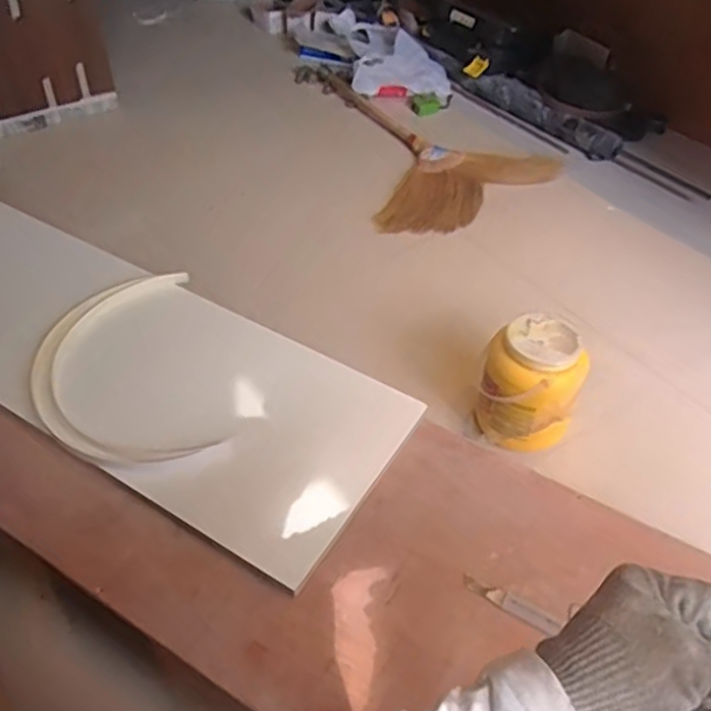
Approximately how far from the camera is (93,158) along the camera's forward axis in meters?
2.023

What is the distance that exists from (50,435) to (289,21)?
181.3 centimetres

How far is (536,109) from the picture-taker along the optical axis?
6.256 ft

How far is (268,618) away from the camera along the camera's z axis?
845 millimetres

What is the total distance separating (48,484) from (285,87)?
61.47 inches

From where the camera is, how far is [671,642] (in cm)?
31.1

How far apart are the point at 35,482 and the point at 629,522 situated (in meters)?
0.848

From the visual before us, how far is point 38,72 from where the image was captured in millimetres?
1795

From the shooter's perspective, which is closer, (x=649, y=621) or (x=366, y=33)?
(x=649, y=621)

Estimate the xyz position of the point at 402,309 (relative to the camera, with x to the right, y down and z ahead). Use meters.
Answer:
(0.113, -0.110, 1.602)

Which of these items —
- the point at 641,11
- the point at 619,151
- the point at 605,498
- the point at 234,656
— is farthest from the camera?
the point at 641,11

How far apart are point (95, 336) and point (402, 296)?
0.696 meters

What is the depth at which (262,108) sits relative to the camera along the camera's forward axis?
210.9cm

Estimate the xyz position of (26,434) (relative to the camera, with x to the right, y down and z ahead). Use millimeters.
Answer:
(-497, 119, 1018)

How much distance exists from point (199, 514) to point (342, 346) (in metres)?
0.737

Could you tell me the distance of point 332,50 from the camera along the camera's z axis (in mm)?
2176

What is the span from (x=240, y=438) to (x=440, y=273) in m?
0.787

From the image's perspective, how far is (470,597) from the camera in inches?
34.04

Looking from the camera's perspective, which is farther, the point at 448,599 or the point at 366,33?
the point at 366,33

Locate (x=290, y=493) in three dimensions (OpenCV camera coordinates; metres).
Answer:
(-0.090, 0.192, 0.937)

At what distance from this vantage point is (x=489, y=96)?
199.0 centimetres

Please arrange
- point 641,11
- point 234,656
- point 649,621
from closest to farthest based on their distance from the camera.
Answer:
point 649,621
point 234,656
point 641,11

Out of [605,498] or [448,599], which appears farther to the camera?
[605,498]
